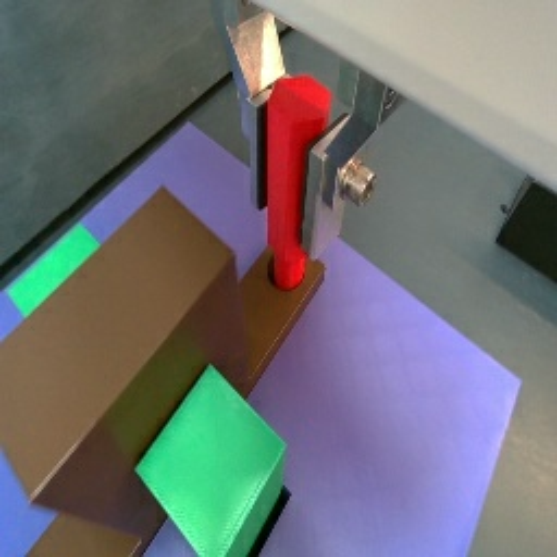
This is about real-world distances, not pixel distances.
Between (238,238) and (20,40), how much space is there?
0.686 feet

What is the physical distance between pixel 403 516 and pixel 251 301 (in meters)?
0.097

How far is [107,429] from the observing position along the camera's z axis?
0.260ft

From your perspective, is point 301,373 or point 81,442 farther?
point 301,373

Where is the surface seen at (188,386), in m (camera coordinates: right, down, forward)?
(-0.026, 0.024, 0.104)

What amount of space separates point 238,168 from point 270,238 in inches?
2.94

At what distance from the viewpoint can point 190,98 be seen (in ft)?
1.067

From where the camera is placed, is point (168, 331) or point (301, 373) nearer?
point (168, 331)

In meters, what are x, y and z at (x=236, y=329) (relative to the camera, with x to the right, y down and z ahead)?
(-0.012, 0.013, 0.117)

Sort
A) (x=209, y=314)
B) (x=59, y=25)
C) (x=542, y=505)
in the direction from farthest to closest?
(x=59, y=25)
(x=542, y=505)
(x=209, y=314)

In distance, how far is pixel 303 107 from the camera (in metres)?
0.122

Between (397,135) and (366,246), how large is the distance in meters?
0.108

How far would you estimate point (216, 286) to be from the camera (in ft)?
0.308

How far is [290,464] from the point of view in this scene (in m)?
0.146

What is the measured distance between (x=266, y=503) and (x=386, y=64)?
10.1 centimetres

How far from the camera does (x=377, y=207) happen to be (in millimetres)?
280

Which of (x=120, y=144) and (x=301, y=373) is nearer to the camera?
(x=301, y=373)

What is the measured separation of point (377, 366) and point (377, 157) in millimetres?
186

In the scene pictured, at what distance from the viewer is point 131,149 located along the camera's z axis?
29.6 cm

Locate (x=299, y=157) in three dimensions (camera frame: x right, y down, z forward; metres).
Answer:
(0.010, -0.034, 0.126)

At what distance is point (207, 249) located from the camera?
9.4 centimetres

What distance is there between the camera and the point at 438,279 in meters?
0.249

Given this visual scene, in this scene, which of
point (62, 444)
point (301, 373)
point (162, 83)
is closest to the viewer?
point (62, 444)
